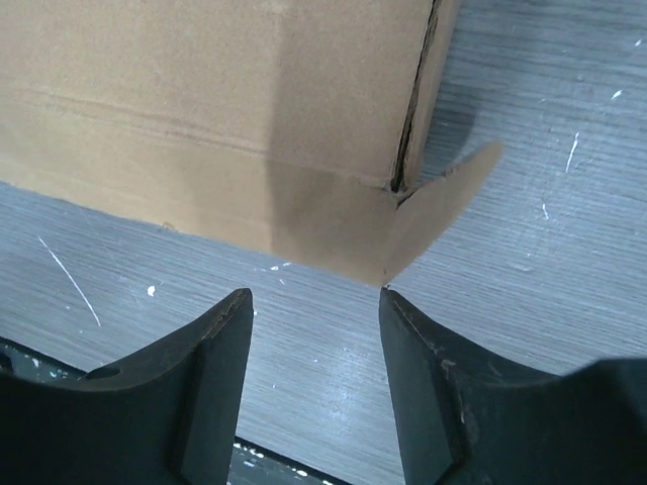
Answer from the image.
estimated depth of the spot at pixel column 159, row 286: 270 mm.
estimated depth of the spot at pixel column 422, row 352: 86 mm.
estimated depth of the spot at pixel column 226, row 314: 112 mm.
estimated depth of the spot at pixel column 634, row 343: 189 mm.
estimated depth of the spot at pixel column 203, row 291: 259 mm.
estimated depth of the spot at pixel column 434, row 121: 174 mm.
